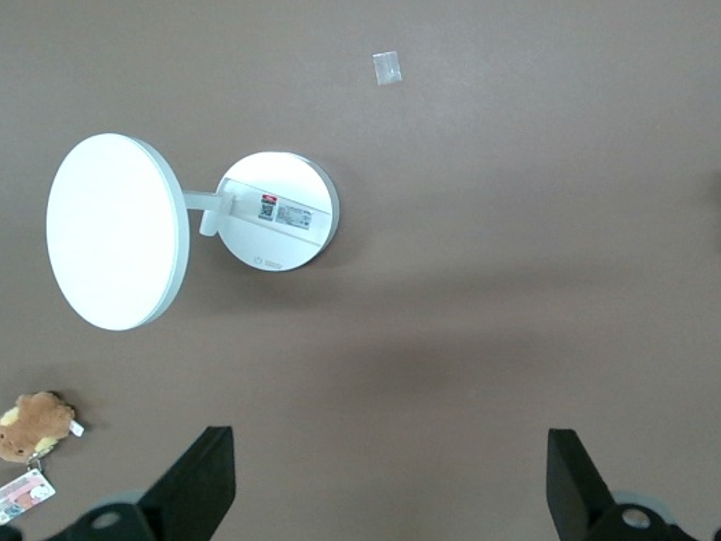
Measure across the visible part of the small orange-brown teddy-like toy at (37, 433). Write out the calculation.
Real span ≈ 5.8 cm
Edges: (12, 407), (51, 448)
Span in the image = √((51 − 12)² + (448 − 407)²) = 57 px
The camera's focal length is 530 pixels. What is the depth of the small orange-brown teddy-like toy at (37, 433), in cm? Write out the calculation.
Distance from the camera = focal length × real span ÷ span in the image = 530 × 5.8 ÷ 57 = 53.9 cm
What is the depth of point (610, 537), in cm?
9.8
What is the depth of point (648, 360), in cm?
56.3
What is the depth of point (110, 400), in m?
0.580
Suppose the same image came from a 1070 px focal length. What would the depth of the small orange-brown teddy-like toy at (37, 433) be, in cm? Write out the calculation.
Distance from the camera = focal length × real span ÷ span in the image = 1070 × 5.8 ÷ 57 = 108.9 cm
